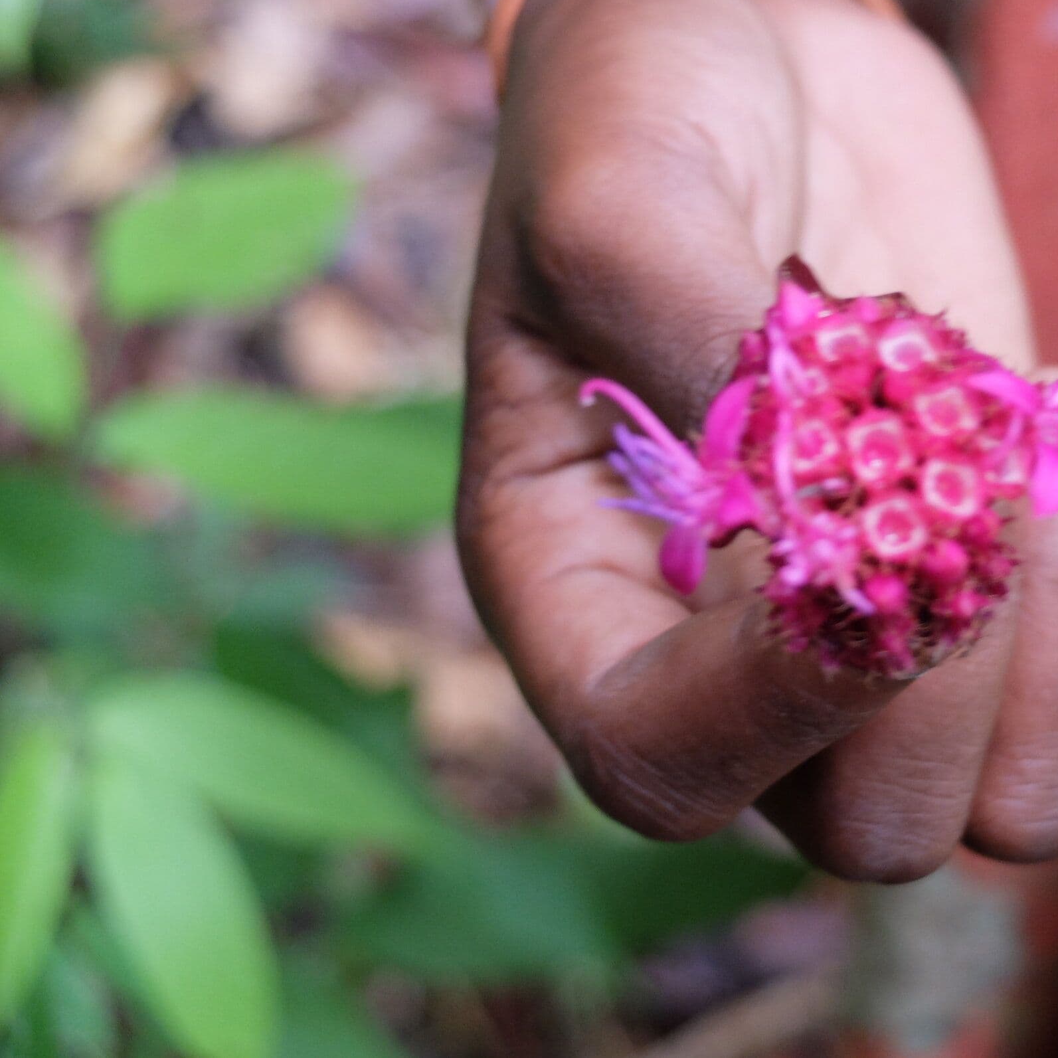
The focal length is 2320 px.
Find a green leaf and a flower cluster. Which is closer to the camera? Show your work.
Green leaf: pixel (558, 904), depth ≈ 43.4 cm
Flower cluster: pixel (877, 472), depth ≈ 26.0 cm
Comparison: 26.0 < 43.4
Closer: flower cluster
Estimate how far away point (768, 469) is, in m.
0.262
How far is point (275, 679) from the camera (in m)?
0.432
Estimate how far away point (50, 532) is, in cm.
40.9
